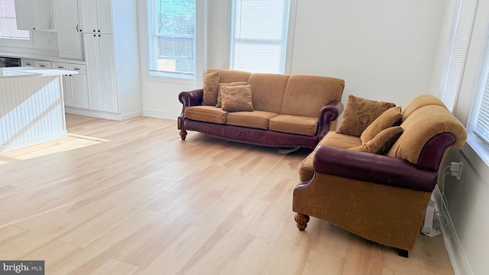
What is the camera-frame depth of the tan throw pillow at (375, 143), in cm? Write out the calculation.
Opposite edges: (354, 150), (399, 126)
True size across the line of sight ≈ 35.6 cm
Apparent size = √((399 − 354)² + (150 − 126)²) = 51 px
Focal length ≈ 340 px
Depth = focal length × true size ÷ apparent size = 340 × 35.6 ÷ 51 = 237.3 cm
